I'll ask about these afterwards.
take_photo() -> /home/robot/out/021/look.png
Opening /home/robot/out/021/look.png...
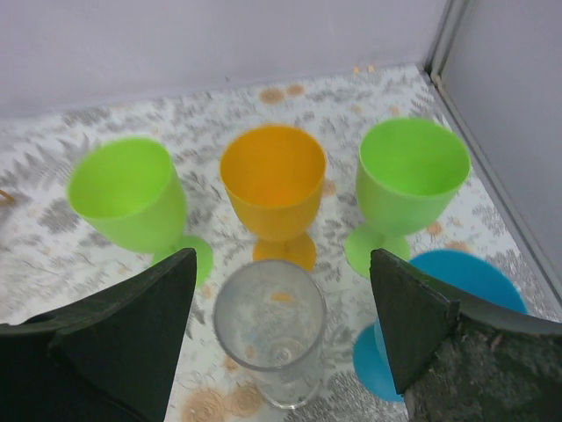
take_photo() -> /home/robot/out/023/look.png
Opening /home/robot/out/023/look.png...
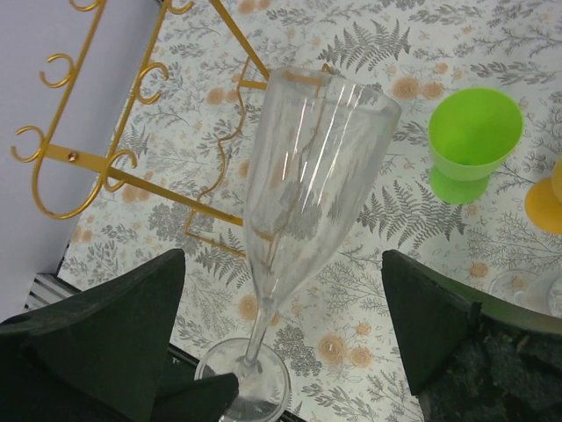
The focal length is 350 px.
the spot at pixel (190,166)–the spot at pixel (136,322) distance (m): 0.595
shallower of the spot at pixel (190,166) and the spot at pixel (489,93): spot at pixel (489,93)
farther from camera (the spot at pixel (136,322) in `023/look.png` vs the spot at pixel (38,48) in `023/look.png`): spot at pixel (38,48) in `023/look.png`
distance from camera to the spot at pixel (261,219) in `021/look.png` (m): 0.266
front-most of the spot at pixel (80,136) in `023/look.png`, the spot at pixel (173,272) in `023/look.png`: spot at pixel (173,272) in `023/look.png`
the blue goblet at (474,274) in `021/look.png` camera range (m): 0.224
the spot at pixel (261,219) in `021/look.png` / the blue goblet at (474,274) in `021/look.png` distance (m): 0.153
